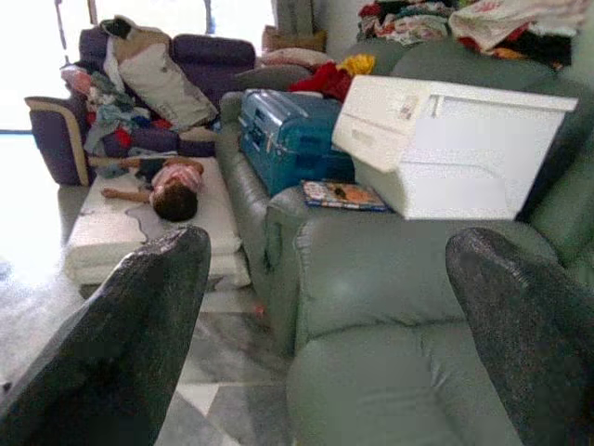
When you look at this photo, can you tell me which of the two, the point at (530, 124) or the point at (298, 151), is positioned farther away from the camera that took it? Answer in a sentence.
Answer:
Comparing the point at (530, 124) with the point at (298, 151), the object at greater depth is the point at (298, 151).
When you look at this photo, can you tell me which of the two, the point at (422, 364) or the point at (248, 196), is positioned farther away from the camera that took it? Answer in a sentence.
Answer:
Comparing the point at (422, 364) with the point at (248, 196), the object at greater depth is the point at (248, 196).
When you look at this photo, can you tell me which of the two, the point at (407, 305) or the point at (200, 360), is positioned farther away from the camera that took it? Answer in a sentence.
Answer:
Comparing the point at (407, 305) with the point at (200, 360), the object at greater depth is the point at (200, 360).
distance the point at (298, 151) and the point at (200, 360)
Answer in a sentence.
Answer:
The distance of the point at (298, 151) from the point at (200, 360) is about 69.1 cm.
